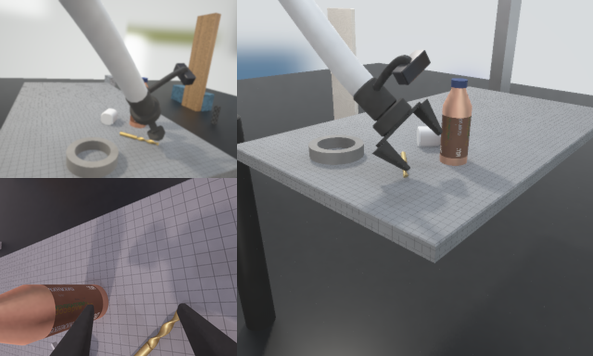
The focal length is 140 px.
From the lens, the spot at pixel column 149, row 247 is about 190 mm away.
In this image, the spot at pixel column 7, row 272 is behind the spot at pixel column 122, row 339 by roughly 185 mm.
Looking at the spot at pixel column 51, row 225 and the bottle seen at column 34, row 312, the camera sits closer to the bottle seen at column 34, row 312.
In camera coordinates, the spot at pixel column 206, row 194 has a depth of 165 mm.
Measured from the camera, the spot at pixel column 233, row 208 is 152 mm away.
